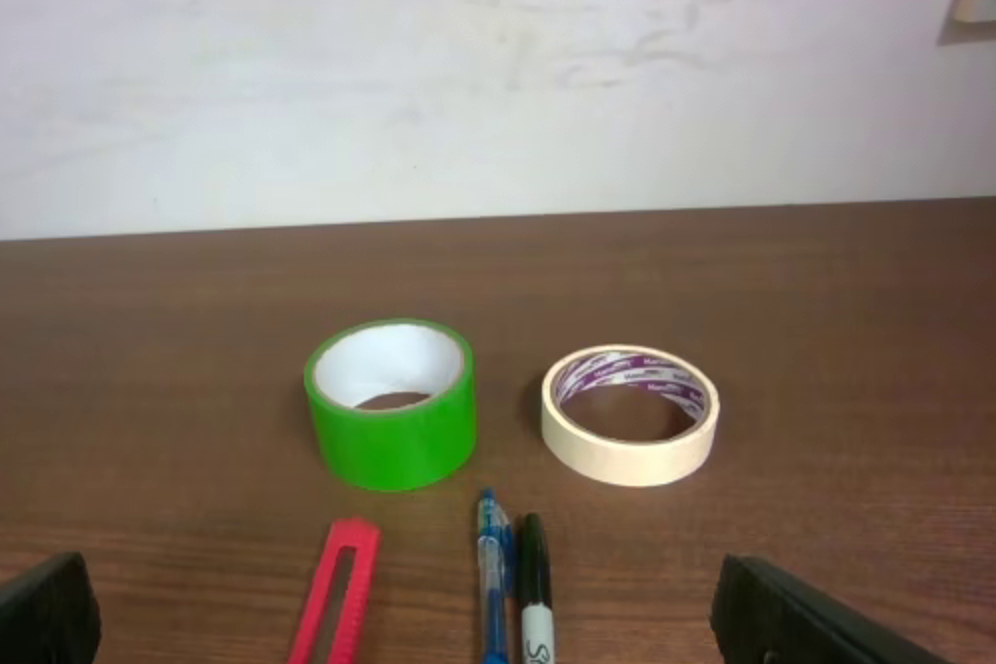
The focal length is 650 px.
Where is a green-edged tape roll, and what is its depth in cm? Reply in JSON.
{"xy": [397, 449], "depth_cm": 32.2}
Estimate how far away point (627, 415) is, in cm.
37.0
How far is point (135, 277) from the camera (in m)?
0.584
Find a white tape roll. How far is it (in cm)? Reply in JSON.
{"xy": [623, 463], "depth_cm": 31.9}
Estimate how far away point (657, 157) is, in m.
0.573
